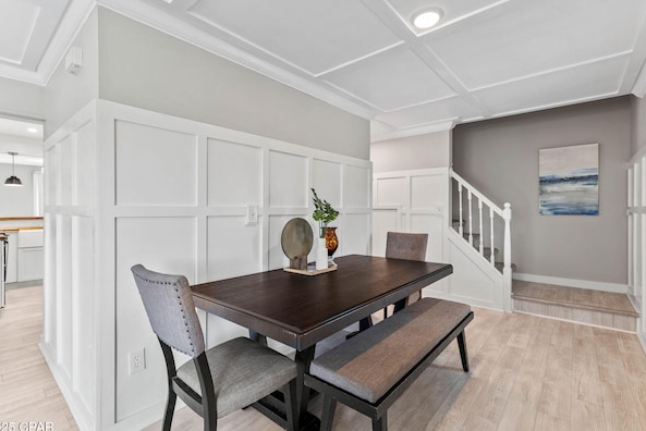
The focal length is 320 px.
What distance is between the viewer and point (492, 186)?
4765 mm

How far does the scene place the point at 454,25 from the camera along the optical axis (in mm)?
2022

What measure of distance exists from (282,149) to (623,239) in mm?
4270

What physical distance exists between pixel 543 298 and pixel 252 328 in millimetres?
3712

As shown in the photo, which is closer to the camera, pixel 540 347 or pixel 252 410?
pixel 252 410

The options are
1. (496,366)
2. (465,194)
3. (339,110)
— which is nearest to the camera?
(496,366)

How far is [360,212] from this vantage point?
3556 mm

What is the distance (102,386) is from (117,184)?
1.08 metres

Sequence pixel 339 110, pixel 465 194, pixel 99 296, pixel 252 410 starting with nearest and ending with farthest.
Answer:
pixel 99 296 → pixel 252 410 → pixel 339 110 → pixel 465 194

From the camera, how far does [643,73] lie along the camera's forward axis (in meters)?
2.68

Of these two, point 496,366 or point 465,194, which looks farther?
point 465,194

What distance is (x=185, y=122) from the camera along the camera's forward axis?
1.99 meters

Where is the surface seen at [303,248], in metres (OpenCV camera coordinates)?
(-0.14, 0.23, 2.22)

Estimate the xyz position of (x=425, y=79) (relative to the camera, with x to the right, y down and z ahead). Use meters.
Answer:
(0.94, -1.24, 2.89)

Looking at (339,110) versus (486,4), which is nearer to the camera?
(486,4)

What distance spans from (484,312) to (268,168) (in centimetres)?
309

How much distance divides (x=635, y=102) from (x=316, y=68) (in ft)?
11.6

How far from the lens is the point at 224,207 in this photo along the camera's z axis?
220 centimetres

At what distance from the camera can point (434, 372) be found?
2.40 meters

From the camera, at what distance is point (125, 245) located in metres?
1.75

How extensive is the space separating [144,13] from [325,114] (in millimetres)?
1693

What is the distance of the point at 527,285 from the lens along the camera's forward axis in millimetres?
4235

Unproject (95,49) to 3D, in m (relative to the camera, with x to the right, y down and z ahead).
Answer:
(-1.22, -0.89, 1.69)
